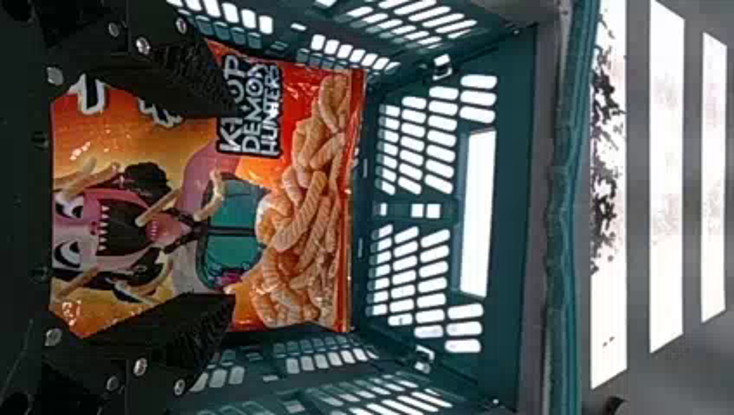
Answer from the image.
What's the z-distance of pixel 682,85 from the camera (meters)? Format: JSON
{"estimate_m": 2.63}

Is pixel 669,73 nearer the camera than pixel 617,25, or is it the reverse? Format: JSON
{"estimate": "pixel 617,25"}

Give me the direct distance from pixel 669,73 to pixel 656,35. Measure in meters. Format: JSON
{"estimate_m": 0.29}

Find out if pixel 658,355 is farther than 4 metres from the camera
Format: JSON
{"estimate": false}

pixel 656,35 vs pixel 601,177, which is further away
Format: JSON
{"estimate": "pixel 656,35"}

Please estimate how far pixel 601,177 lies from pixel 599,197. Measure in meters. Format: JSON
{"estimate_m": 0.11}

